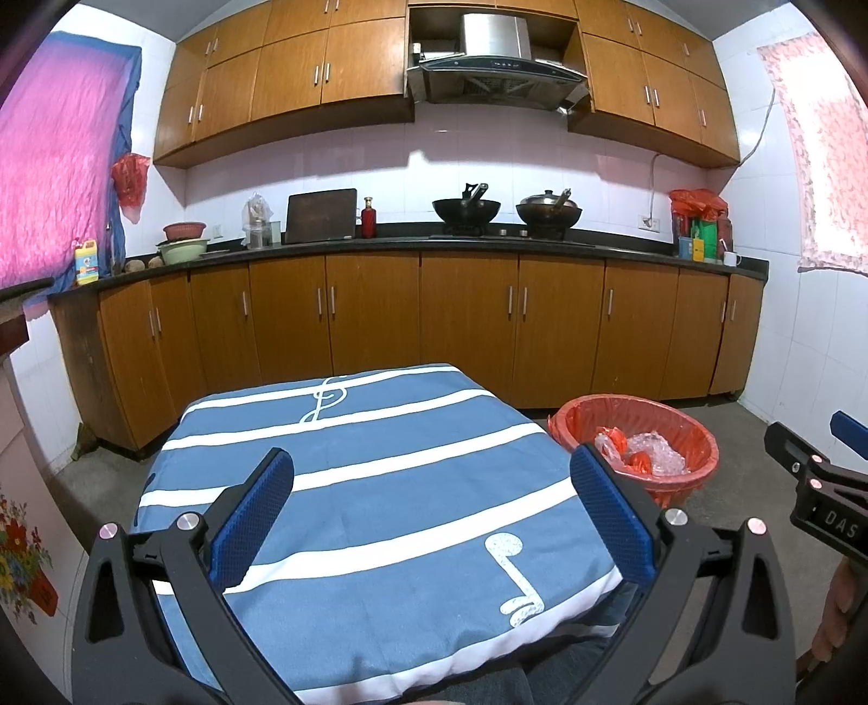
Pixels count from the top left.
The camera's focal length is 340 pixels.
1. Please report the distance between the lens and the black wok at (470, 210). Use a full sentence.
Relative to the camera, the black wok at (470, 210) sits at a depth of 1329 mm.
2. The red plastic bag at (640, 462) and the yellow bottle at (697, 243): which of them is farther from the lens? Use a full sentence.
Given the red plastic bag at (640, 462) and the yellow bottle at (697, 243), the farther one from the lens is the yellow bottle.
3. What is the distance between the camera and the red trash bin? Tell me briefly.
The red trash bin sits 534 mm from the camera.
